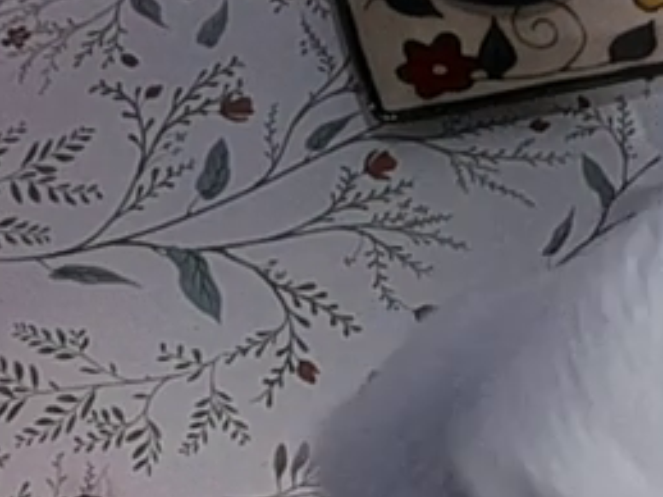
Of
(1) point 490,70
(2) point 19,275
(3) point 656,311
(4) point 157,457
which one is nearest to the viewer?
(3) point 656,311

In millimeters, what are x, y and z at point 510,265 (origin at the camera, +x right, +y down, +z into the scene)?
(79, 8, 380)

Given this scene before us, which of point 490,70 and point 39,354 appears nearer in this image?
point 39,354

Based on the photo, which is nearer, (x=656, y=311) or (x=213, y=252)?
(x=656, y=311)

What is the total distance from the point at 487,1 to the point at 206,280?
0.194 metres

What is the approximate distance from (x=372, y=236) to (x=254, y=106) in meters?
0.087

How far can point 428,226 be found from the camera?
38.7 cm

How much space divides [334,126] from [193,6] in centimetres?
10.3

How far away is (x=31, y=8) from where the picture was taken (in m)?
0.434

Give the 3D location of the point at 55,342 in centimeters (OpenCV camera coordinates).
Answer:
(-11.9, 4.2, 36.6)

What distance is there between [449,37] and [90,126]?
0.591ft

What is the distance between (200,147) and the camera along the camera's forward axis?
1.323 feet

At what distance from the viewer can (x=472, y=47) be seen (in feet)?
1.357

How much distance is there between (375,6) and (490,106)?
78 millimetres

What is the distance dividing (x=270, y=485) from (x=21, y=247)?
0.500ft

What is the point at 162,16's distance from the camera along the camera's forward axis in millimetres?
432

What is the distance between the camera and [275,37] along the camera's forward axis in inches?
16.81

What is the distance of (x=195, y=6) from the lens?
1.426 feet

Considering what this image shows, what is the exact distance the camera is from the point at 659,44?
41.0 cm

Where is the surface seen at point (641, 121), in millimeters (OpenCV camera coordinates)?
(153, -61, 409)

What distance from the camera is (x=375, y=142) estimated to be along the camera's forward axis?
403mm

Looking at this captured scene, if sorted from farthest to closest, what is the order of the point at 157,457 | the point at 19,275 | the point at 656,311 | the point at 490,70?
the point at 490,70 → the point at 19,275 → the point at 157,457 → the point at 656,311

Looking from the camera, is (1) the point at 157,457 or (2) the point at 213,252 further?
(2) the point at 213,252
